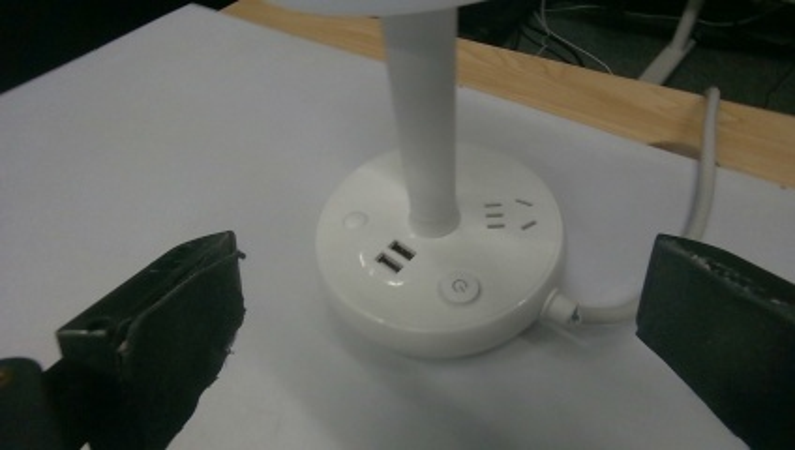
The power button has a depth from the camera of 17cm.
